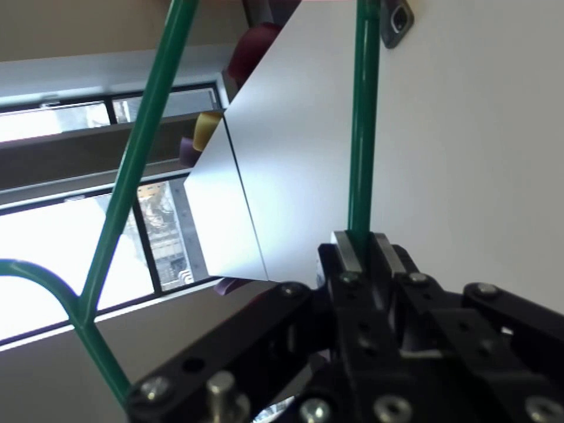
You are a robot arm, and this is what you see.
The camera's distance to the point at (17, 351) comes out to 2.84 m.
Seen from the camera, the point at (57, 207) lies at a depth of 3.19 m.
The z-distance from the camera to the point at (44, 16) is 2.75 m.
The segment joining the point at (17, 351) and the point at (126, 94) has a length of 2.20 m.
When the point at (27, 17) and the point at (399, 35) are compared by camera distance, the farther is the point at (27, 17).
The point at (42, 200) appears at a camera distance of 3.10 m.
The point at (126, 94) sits 3.55 m from the camera.
